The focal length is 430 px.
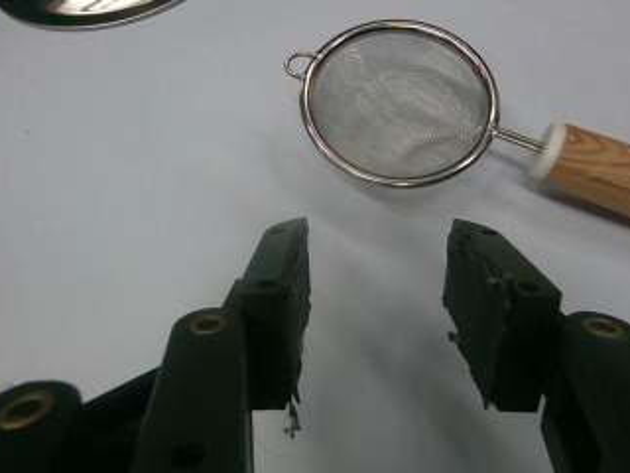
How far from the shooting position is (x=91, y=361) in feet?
0.483

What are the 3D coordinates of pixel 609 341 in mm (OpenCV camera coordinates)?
(45, 16, 63)

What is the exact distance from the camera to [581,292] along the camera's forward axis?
13.9 centimetres

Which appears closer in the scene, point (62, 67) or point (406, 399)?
point (406, 399)

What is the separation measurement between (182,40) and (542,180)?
0.595 ft

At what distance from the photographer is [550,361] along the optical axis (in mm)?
70

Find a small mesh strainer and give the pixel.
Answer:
[396,101]

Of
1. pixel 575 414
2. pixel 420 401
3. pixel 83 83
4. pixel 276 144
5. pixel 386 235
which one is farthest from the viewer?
pixel 83 83

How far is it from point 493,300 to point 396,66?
127 millimetres

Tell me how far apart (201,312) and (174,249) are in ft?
0.314

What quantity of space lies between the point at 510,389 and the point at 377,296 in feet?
0.242

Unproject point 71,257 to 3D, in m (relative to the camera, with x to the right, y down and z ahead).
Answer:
(-0.092, 0.008, 0.167)

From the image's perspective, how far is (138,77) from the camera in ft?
0.684

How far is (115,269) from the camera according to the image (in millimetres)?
162

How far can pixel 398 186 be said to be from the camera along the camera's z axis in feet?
0.463

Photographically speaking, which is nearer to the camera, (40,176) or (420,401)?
(420,401)

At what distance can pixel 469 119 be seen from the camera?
0.162m

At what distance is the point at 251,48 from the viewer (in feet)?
0.688
